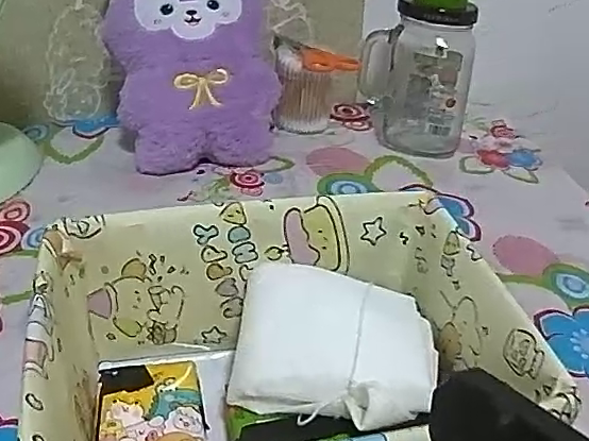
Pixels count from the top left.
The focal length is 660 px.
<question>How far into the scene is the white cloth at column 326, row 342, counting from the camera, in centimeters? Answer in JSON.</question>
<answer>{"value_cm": 28.0}</answer>
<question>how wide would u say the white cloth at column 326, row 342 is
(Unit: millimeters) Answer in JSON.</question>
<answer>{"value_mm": 89}</answer>
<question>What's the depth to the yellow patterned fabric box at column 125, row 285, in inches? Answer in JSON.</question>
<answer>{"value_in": 12.4}</answer>
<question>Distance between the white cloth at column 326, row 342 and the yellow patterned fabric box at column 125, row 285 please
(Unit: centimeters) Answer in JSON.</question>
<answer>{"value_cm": 10.2}</answer>
